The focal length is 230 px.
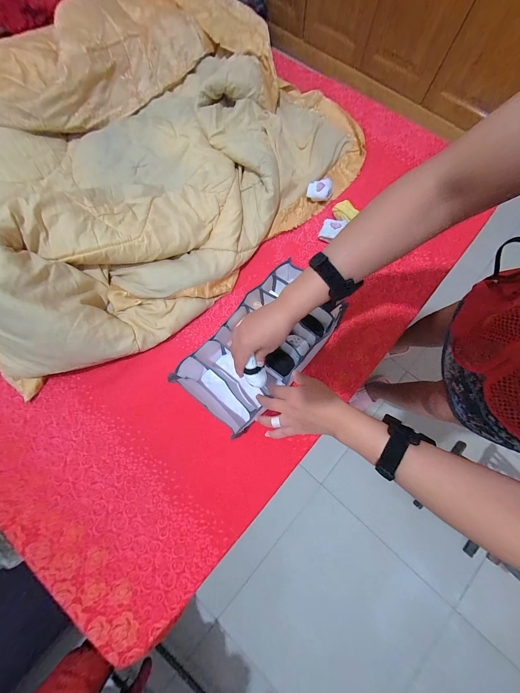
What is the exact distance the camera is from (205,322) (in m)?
0.61

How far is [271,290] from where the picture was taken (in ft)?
1.83

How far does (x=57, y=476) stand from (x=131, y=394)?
23.5 centimetres

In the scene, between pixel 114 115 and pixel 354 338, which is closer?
pixel 354 338

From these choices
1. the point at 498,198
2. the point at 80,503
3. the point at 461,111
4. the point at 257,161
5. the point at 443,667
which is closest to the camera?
the point at 498,198

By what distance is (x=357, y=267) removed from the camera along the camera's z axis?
300 millimetres

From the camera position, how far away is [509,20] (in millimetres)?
997

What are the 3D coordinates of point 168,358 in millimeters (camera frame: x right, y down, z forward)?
(-228, 31, 586)

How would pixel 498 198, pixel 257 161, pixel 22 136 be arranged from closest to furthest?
pixel 498 198 < pixel 257 161 < pixel 22 136

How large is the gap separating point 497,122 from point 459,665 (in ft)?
5.46

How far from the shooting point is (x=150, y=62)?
0.74 meters

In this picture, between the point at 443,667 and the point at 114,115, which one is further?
the point at 443,667

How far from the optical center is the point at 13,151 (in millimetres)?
676

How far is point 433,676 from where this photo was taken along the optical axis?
0.91 metres

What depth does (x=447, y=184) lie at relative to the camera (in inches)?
9.30

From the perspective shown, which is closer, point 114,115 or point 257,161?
point 257,161

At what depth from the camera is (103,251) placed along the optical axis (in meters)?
0.52

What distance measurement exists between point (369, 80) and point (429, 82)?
32.2 centimetres

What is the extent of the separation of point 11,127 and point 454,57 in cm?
189.3

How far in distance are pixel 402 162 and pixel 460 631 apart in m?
1.73

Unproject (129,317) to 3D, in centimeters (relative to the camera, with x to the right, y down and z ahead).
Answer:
(-31.2, -6.8, 56.1)

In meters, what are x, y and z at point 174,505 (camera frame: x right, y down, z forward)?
(-0.184, 0.342, 0.502)

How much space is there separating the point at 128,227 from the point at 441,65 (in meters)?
1.81
